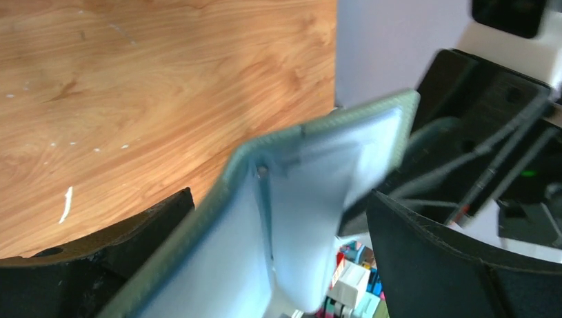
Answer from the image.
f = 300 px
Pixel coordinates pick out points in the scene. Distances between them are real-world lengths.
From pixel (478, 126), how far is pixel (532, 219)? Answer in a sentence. It comes to 6 in.
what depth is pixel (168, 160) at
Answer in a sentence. It's 14 in away.
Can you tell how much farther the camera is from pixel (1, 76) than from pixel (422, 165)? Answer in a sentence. It's 2 in deeper.
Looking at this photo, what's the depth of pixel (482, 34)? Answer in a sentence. I'd estimate 7 in.
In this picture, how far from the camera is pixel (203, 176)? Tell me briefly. Approximately 16 in.
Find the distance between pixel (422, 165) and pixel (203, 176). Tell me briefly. Straight line: 12 in.
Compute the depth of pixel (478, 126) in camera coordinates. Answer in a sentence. It's about 6 in away.
